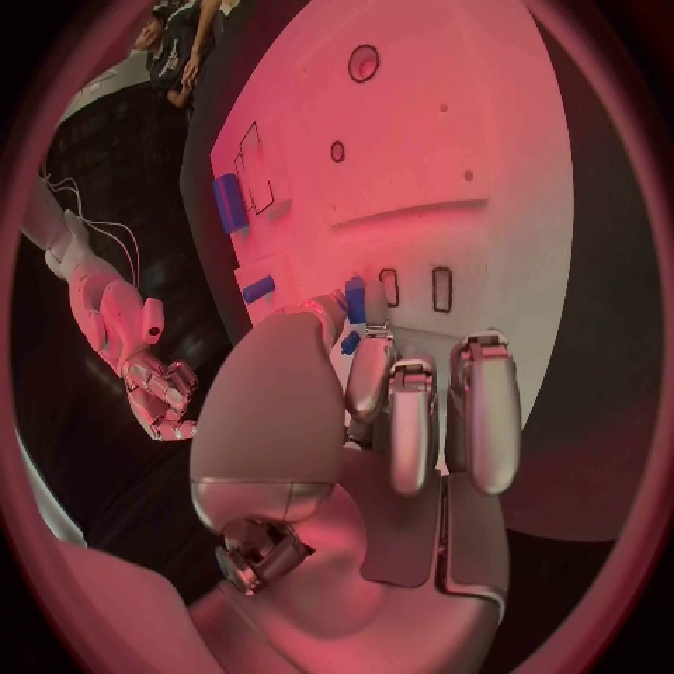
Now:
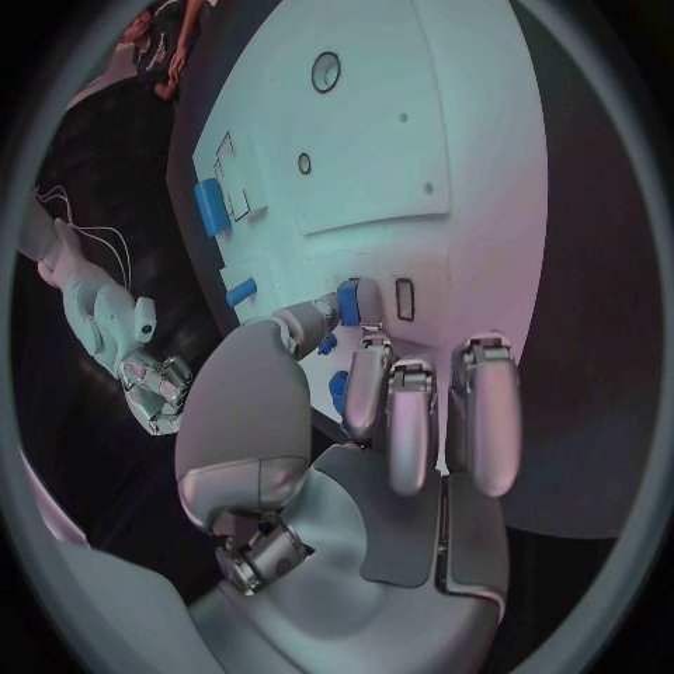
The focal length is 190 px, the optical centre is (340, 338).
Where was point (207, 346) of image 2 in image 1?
[214, 354]
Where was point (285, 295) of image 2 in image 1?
[306, 293]
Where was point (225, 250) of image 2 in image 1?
[240, 249]
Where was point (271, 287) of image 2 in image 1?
[291, 284]
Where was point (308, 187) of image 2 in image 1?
[340, 175]
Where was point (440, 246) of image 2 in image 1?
[477, 234]
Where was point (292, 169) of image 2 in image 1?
[324, 157]
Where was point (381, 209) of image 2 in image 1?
[420, 196]
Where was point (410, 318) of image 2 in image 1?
[447, 309]
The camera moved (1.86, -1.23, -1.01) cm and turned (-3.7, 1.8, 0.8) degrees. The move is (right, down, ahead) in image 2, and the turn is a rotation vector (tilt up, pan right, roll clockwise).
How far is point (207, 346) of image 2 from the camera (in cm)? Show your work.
Same point in image 1: (214, 354)
Lens distortion: too large to triangulate
Depth ~ 103.3 cm
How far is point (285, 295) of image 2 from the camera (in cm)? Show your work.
Same point in image 1: (306, 293)
Lens distortion: too large to triangulate
Depth ~ 20.9 cm
